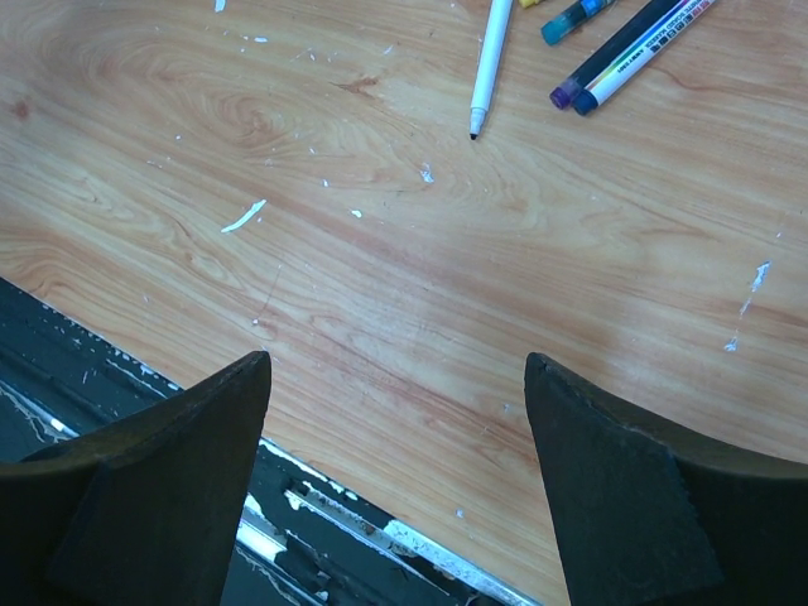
* **the white pen lateral side:** right
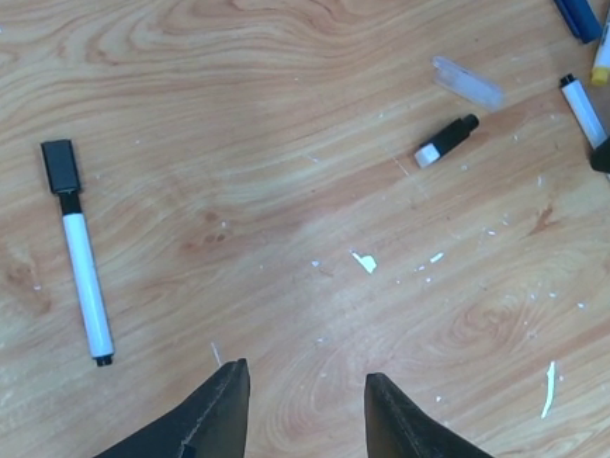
* **the white pen seen at (59, 156) lateral side:** left
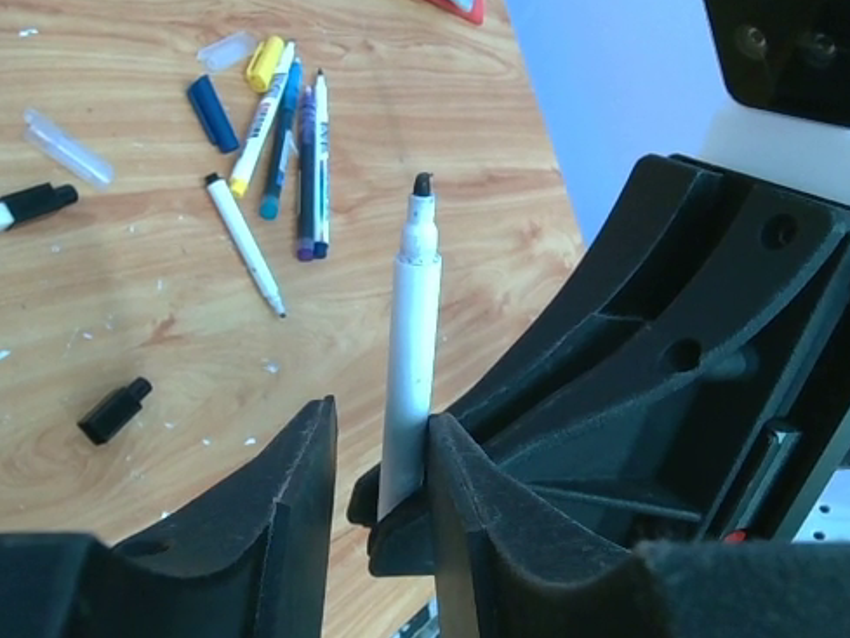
* **the blue cap seen at (204, 98) lateral side:** left
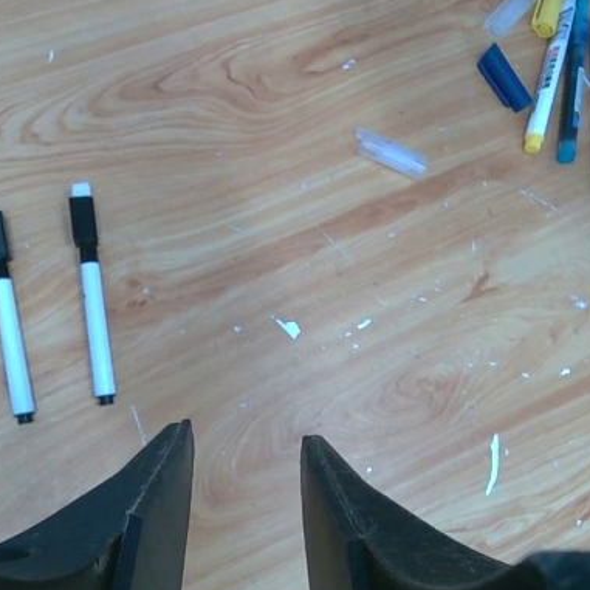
* **the blue cap seen at (493, 64) lateral side:** right
